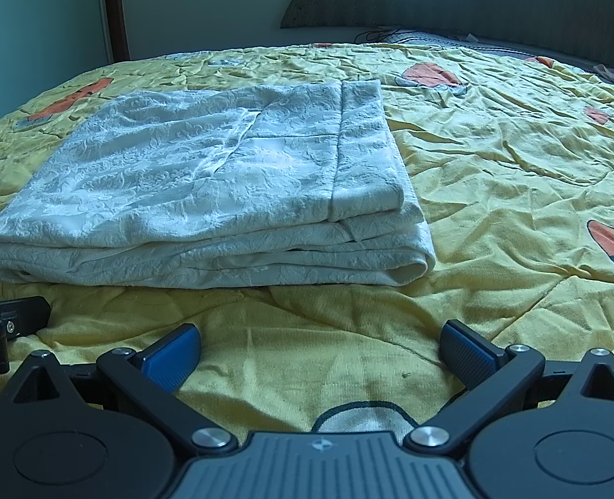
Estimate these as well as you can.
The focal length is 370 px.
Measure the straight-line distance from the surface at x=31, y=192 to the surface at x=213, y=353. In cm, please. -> 19.9 cm
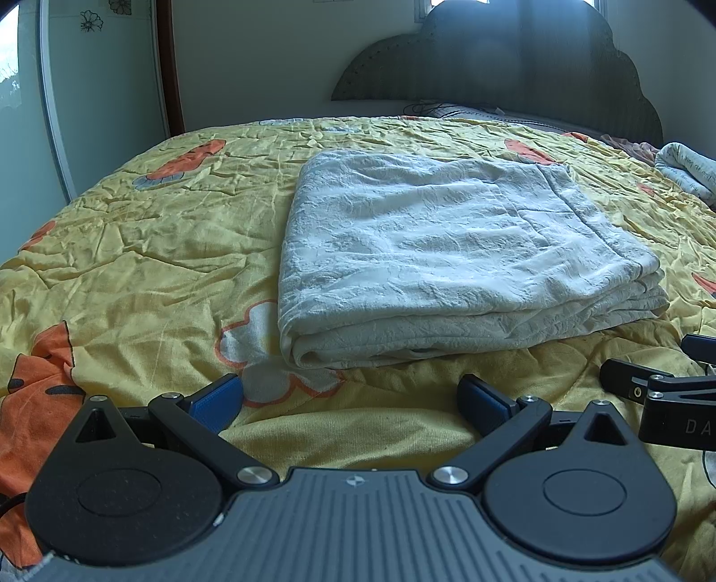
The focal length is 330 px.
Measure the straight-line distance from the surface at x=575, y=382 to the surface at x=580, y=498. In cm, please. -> 11.7 cm
